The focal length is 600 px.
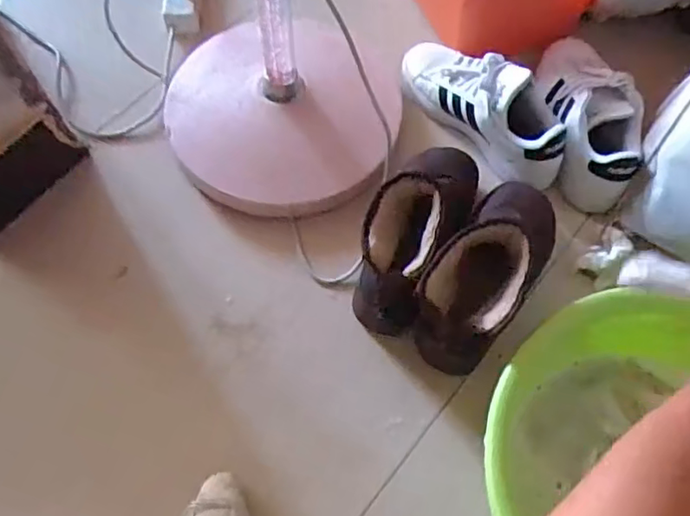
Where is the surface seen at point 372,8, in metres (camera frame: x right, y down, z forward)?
(0.046, -0.423, 1.012)

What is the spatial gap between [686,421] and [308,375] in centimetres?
47.5

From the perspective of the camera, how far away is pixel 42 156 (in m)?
0.790

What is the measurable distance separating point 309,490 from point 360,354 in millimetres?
164

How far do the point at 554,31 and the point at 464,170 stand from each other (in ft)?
0.930

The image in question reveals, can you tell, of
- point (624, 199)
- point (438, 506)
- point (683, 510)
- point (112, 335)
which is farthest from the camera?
point (112, 335)

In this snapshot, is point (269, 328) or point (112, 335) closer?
point (269, 328)

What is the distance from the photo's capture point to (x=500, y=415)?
553 millimetres

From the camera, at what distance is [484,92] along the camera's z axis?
787mm

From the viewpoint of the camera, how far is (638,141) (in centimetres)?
79.2

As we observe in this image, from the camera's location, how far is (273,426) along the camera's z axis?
688 mm

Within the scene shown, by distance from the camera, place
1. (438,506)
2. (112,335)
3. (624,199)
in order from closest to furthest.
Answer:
1. (438,506)
2. (624,199)
3. (112,335)

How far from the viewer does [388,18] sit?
1028 millimetres

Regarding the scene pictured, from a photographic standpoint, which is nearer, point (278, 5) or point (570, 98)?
point (278, 5)

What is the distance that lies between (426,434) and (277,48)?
0.515 metres

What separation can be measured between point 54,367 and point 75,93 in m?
0.408

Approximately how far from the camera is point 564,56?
0.884m

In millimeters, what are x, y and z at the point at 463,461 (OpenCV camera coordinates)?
(136, 233, 687)

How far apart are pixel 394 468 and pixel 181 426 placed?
419 millimetres

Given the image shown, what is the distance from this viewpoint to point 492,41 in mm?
884

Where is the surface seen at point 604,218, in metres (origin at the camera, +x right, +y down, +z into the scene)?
(0.349, -0.053, 0.806)

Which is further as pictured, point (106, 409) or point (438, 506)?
point (106, 409)

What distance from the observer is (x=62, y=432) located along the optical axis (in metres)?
0.791
